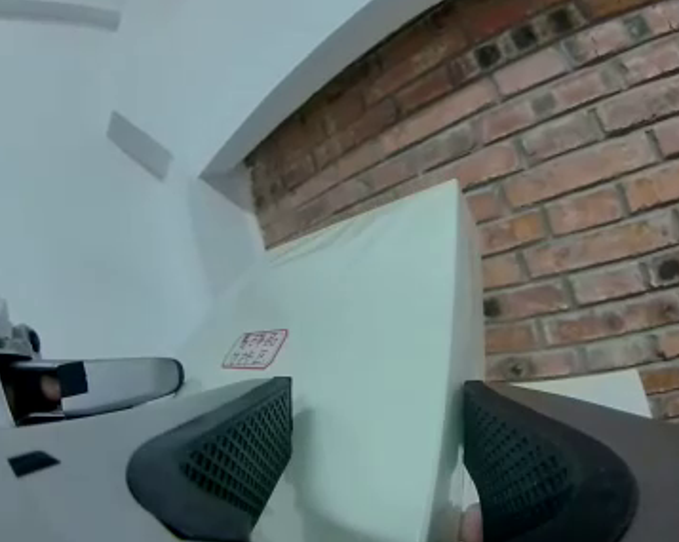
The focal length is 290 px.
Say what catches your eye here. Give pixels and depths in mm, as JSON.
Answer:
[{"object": "sheet", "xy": [368, 400], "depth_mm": 101}]

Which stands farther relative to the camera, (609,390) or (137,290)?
(137,290)

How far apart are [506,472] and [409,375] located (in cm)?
4.4

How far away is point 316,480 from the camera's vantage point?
0.293 ft

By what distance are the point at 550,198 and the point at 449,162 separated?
0.582 ft

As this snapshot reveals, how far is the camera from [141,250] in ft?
2.43

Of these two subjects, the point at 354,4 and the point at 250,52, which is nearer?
the point at 354,4

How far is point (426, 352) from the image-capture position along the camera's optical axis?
3.86 inches

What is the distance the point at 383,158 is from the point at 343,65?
0.20 metres

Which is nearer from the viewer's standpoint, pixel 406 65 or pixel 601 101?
pixel 601 101

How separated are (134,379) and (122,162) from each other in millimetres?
858

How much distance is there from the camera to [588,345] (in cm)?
34.8

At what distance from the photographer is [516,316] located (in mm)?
420

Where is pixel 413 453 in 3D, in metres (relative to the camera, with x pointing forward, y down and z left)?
(0.078, 0.055, -0.020)

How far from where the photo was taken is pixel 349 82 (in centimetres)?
53.7

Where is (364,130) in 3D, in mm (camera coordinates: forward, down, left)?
(542, -287, -46)

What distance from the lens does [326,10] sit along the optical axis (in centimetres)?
36.3

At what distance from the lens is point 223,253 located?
0.78 m
